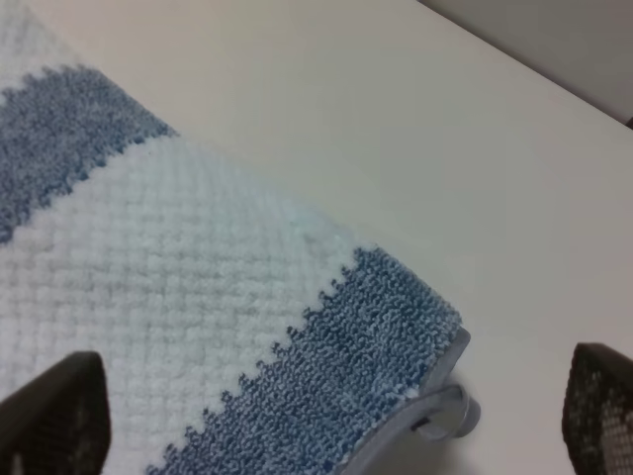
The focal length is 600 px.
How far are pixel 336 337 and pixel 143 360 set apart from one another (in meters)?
0.069

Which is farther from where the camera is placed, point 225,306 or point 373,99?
point 373,99

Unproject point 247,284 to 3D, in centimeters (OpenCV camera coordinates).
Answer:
(-2.7, 1.7, 22.7)

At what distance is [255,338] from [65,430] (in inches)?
4.76

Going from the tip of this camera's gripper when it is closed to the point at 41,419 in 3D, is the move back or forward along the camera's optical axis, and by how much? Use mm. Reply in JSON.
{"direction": "back", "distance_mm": 27}

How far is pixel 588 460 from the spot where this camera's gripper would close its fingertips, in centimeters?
4.9

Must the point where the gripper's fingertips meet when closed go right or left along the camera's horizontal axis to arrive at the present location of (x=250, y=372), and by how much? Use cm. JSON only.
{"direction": "left", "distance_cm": 2.7}

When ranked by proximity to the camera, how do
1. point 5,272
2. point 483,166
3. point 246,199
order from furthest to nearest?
point 483,166
point 246,199
point 5,272

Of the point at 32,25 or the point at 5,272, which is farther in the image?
the point at 32,25

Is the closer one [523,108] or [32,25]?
[32,25]

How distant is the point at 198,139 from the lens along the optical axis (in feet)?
0.920

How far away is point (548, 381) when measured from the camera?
0.265 meters

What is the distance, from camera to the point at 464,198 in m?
0.301

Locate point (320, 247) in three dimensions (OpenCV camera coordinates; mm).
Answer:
(0, 3, 241)

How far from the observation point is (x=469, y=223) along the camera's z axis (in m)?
0.294

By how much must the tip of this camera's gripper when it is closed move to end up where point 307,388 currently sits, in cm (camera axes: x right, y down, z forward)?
(-0.7, 2.3, 9.5)

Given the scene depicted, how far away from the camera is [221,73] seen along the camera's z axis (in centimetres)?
30.1

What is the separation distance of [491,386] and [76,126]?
0.201m

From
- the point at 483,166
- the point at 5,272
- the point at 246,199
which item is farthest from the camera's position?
the point at 483,166

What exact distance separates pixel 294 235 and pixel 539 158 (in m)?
0.159

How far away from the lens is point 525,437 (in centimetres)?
25.1

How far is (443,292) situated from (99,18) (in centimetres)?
21.1

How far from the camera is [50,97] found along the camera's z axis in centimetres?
24.7

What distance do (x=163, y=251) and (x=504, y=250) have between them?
0.532ft

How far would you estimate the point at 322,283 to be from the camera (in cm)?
23.3

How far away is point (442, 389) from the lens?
220 millimetres

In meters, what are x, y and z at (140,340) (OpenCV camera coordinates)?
(-0.062, 0.035, 0.210)
